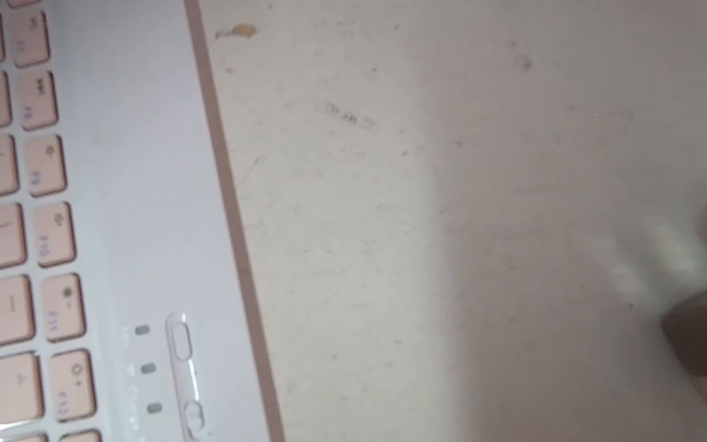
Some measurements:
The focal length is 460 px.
### What is the Euclidean distance between the pink keyboard seen at (x=146, y=168) and the point at (x=168, y=300) (cm)? Round it. Number only.
3

### Who is nearer to the camera, the point at (x=415, y=169) or the point at (x=168, y=300)?
point at (x=168, y=300)

### How far apart are the point at (x=608, y=299) and the point at (x=317, y=27) in real space, point to point (cm)? Round it. Number only.
9

### depth from camera for the point at (x=406, y=169)
(Unit: cm) Round it. Number only.
12

